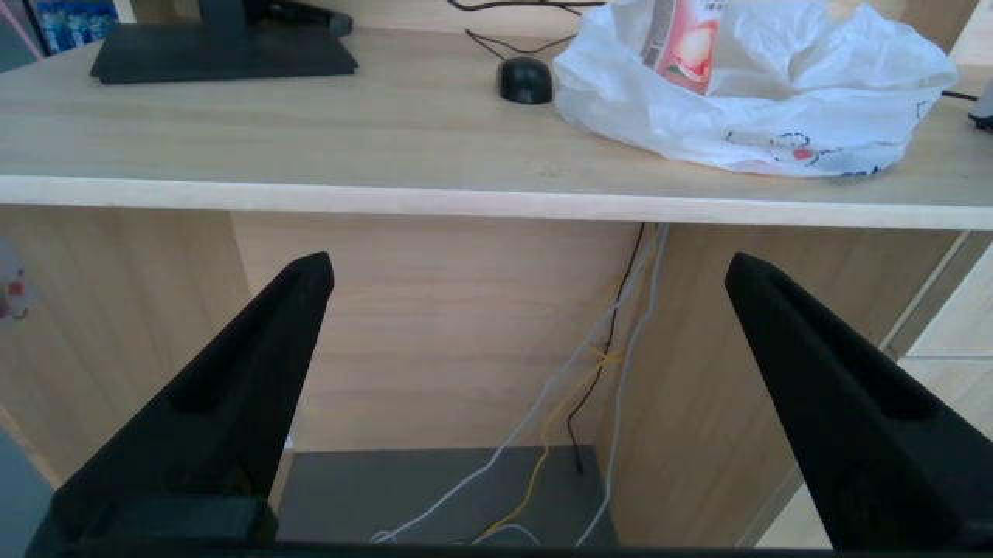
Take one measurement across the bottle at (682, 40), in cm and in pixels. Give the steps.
Actual size ≈ 5.5 cm
Opposite edges: (649, 34), (713, 47)
Size in pixels = sqrt((713 - 649)^2 + (47 - 34)^2) = 65 px
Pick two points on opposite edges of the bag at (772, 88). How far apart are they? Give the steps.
Actual size ≈ 33.2 cm
Opposite edges: (559, 88), (948, 88)
Size in pixels = 948 - 559 = 389 px
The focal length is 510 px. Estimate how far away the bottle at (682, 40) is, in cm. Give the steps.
Depth = focal length * actual size / size in pixels = 510 * 5.5 / 65 = 43.2 cm
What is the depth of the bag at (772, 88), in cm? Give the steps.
Depth = focal length * actual size / size in pixels = 510 * 33.2 / 389 = 43.5 cm
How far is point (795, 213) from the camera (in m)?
0.362
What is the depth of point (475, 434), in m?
1.248
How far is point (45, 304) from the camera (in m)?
0.488
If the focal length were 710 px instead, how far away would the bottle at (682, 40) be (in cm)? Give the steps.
Depth = focal length * actual size / size in pixels = 710 * 5.5 / 65 = 60.1 cm
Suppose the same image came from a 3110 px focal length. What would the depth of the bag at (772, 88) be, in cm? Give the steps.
Depth = focal length * actual size / size in pixels = 3110 * 33.2 / 389 = 265.4 cm
